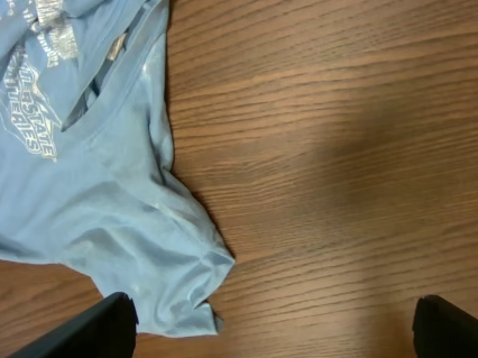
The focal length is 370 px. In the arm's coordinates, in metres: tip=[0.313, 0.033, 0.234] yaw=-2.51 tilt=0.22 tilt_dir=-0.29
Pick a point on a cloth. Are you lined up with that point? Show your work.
Cloth: at (48, 187)
Going straight down, the gripper lands at: (312, 151)
Error right in the picture ≈ -0.275 m
Error up in the picture ≈ -0.045 m
Picture right, in the arm's axes = (cos(yaw), sin(yaw)) = (cos(-2.51), sin(-2.51)) = (-0.807, -0.590)
Picture up, in the arm's axes = (-sin(yaw), cos(yaw)) = (0.590, -0.807)
Move = error right × picture right + error up × picture up = -0.275 × (-0.807, -0.590) + (-0.045) × (0.590, -0.807) = (0.195, 0.199) m
Goal = tip + move = (0.313, 0.033) + (0.195, 0.199) = (0.508, 0.232) m
Distance to move = √(0.195² + 0.199²) = 0.279 m
Lined up (within 0.02 m)? 0.279 ≥ 0.02, so no
